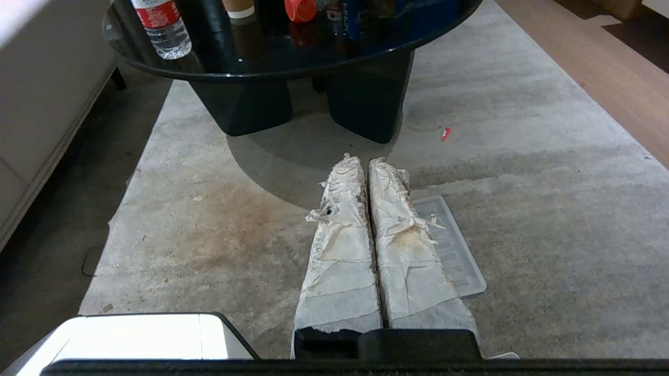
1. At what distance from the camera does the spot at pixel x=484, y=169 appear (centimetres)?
Roughly 95.4 cm.
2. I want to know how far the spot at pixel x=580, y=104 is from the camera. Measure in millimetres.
Roughly 1105 mm.
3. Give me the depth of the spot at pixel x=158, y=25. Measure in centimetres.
Roughly 57.5 cm.
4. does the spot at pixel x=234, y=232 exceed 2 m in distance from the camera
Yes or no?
No.
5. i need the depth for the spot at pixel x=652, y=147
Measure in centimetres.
Roughly 96.0 cm.
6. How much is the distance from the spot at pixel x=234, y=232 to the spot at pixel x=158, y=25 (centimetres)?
Roughly 51.2 cm.
